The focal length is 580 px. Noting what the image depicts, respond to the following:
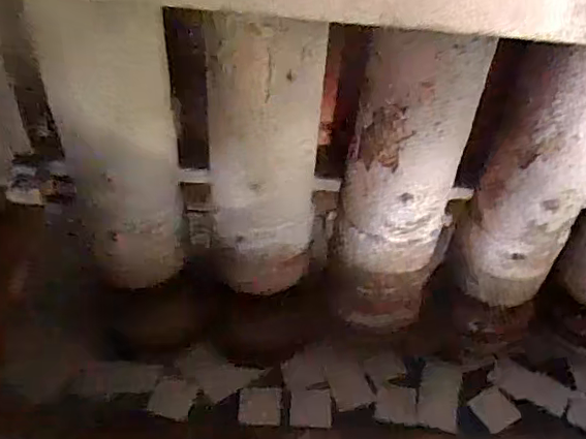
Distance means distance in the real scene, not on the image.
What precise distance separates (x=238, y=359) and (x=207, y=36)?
1.275 ft

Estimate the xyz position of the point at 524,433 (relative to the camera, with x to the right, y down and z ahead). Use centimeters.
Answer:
(26.1, 24.1, 64.2)

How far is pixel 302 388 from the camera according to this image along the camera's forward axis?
66.5cm

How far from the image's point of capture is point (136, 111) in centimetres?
45.4

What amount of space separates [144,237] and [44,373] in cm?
25.0

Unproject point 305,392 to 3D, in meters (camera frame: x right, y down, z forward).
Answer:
(0.014, 0.198, 0.662)

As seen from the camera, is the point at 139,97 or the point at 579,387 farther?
the point at 579,387

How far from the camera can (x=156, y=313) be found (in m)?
0.670

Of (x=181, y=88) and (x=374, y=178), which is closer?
(x=374, y=178)

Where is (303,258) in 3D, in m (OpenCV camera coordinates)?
(0.011, 0.041, 0.600)

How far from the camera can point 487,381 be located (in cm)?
67.6

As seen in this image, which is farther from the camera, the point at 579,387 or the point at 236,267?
the point at 579,387

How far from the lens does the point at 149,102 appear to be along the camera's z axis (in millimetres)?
459

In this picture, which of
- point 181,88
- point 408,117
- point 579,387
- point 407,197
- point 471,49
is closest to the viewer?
point 471,49

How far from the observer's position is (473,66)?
1.396 feet

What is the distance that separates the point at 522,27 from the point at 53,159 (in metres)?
0.410

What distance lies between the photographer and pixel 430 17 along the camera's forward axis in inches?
14.16

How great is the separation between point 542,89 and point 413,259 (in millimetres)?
196

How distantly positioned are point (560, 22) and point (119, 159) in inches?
13.42

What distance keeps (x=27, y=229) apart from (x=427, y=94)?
0.501 metres

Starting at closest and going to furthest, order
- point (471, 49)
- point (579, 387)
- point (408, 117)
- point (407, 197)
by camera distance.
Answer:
point (471, 49) < point (408, 117) < point (407, 197) < point (579, 387)

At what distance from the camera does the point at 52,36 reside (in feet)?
1.321

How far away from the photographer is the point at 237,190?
0.510 meters
